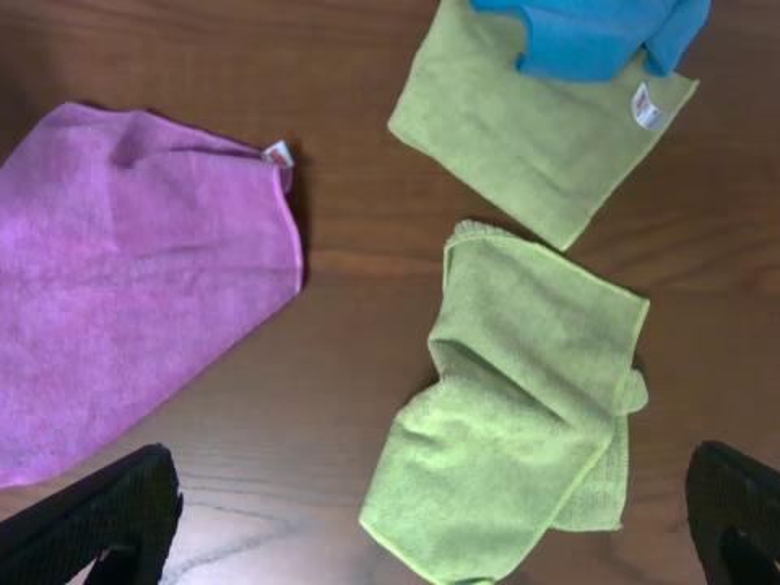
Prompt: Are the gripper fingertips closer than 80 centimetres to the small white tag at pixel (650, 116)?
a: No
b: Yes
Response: b

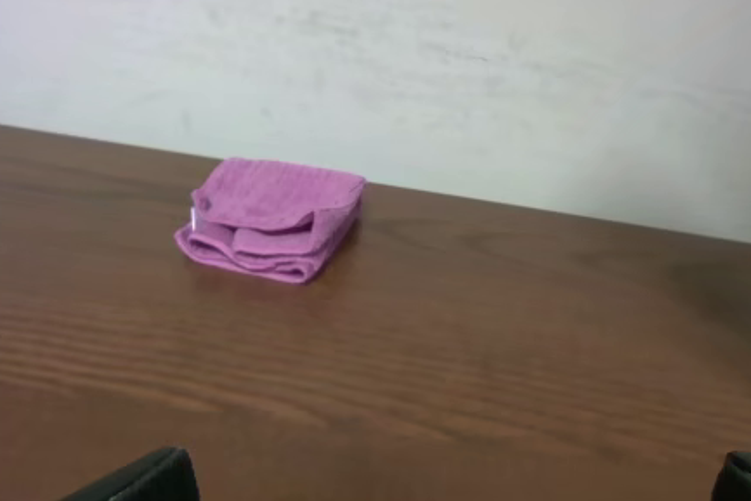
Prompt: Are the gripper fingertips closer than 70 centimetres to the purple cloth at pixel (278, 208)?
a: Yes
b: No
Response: a

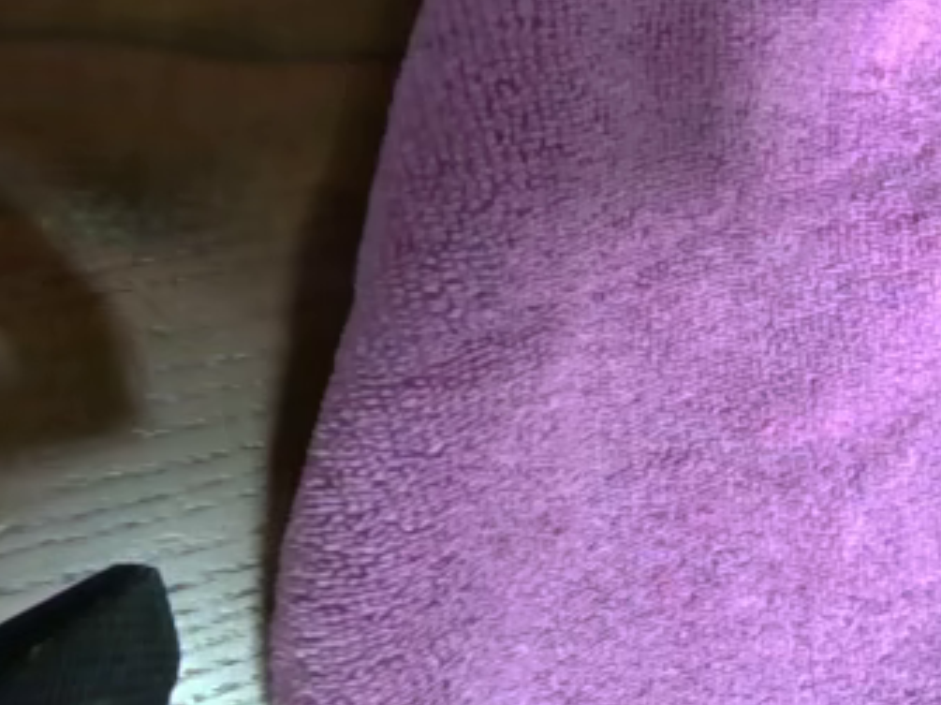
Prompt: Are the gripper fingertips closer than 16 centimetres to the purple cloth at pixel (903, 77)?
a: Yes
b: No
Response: a

